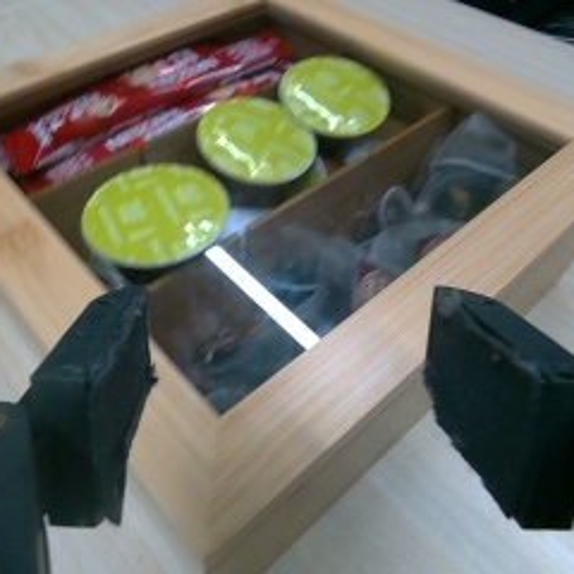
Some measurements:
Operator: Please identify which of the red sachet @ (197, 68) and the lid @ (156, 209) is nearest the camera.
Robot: The lid.
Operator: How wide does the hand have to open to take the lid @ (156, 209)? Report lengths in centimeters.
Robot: 5.2cm.
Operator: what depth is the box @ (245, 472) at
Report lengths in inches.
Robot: 4.8in.
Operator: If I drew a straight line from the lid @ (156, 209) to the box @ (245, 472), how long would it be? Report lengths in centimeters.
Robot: 10.2cm.
